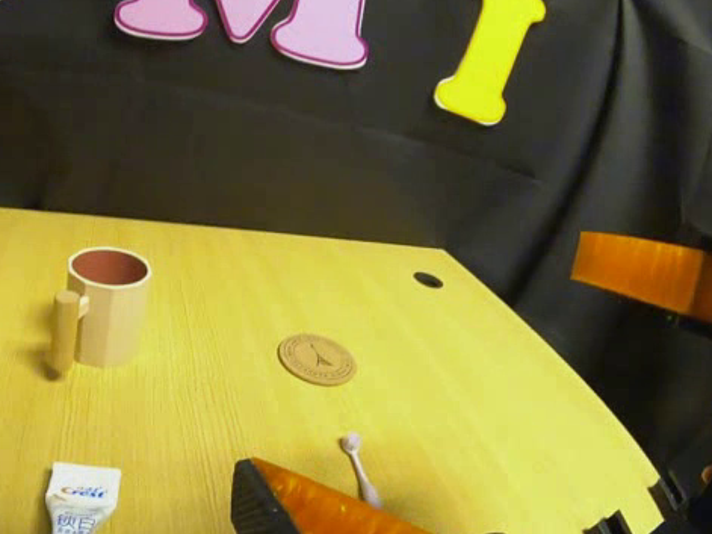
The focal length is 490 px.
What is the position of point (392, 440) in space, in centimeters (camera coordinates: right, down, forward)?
(5.0, 18.6, 45.4)

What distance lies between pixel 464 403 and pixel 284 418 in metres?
0.235

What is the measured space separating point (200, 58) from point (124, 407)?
49.2 centimetres

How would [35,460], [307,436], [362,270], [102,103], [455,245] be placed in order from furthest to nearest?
[455,245], [362,270], [102,103], [307,436], [35,460]

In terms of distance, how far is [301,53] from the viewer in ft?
2.012

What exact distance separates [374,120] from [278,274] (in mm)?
308

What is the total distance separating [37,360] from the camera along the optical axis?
14.01 inches

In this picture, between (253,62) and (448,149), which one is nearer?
(253,62)

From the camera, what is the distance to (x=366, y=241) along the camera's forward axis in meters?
0.899

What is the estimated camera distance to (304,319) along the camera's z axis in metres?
0.591

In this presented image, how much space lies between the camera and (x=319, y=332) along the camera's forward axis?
57.7 centimetres

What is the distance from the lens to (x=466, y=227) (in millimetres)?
968

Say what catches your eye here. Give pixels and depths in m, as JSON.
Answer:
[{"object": "white toothbrush", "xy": [352, 451], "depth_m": 0.419}, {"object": "round brown coaster", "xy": [316, 359], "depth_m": 0.526}, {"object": "tan cup", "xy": [102, 304], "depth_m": 0.360}]

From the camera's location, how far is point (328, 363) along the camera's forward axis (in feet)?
1.724

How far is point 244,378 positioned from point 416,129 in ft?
1.757

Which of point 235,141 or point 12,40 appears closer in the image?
point 12,40

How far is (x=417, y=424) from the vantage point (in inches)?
19.34

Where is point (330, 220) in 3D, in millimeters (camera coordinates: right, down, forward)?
(-43, -89, 833)
